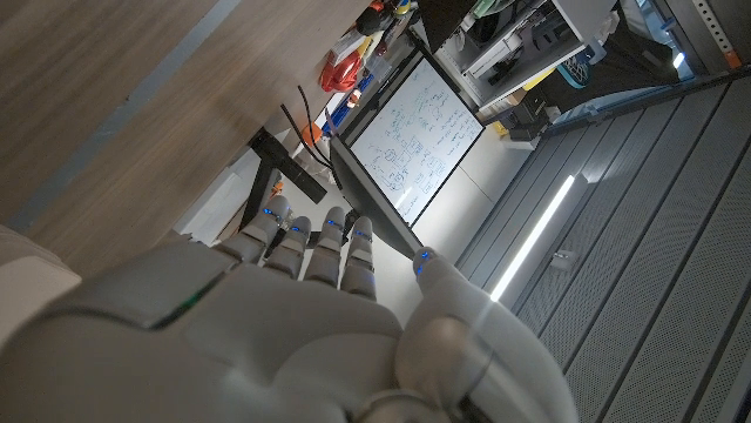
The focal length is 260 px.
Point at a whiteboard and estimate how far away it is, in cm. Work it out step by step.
Location: (411, 147)
Edges: (380, 112), (452, 170)
Apparent size = √((452 − 380)² + (170 − 112)²) = 92 px
True size ≈ 74.2 cm
Distance from the camera = focal length × true size / apparent size = 260 × 74.2 / 92 = 209.7 cm
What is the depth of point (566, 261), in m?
1.61
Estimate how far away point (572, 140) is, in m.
2.21
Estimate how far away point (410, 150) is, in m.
2.08
